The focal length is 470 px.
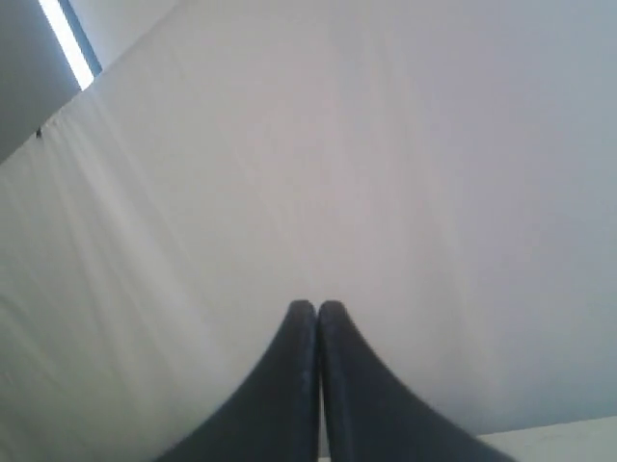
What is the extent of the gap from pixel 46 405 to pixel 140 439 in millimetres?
358

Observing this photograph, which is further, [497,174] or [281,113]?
[281,113]

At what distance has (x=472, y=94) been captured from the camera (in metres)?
0.70

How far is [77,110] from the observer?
100.7 centimetres

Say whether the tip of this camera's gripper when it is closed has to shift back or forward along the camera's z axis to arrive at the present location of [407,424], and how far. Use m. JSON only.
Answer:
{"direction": "back", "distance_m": 0.053}

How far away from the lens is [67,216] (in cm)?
111.8

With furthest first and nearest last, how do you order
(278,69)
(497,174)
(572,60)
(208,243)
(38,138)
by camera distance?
(38,138) → (208,243) → (278,69) → (497,174) → (572,60)

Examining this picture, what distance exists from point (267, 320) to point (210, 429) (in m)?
0.94

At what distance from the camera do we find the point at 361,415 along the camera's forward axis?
0.230 ft

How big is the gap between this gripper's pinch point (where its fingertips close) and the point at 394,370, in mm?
844

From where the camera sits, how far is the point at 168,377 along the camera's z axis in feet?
3.82

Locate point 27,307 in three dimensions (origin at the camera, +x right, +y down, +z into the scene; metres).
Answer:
(-0.755, 0.263, 1.293)

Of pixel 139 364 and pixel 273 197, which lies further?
pixel 139 364

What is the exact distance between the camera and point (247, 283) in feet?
3.19

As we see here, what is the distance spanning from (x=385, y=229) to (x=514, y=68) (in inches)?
12.48

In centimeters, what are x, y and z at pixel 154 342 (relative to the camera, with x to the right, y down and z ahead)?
(-36.5, 31.5, 114.0)

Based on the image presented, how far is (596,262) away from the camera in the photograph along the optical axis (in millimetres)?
708

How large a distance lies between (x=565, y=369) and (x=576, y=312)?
0.10m

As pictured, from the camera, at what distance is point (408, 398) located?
2.97 inches

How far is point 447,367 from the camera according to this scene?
2.813ft

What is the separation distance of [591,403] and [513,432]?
134mm

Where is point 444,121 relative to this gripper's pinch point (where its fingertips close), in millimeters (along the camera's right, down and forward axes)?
(208, -170, 611)

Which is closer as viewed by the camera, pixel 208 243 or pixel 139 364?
pixel 208 243

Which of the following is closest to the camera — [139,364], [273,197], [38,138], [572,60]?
[572,60]

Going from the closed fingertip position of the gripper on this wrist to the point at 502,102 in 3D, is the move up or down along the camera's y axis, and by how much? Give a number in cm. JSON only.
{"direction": "up", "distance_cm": 19.0}

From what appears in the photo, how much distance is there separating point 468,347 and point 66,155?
0.92 m

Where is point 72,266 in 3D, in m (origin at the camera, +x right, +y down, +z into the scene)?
(-0.571, 0.136, 1.165)
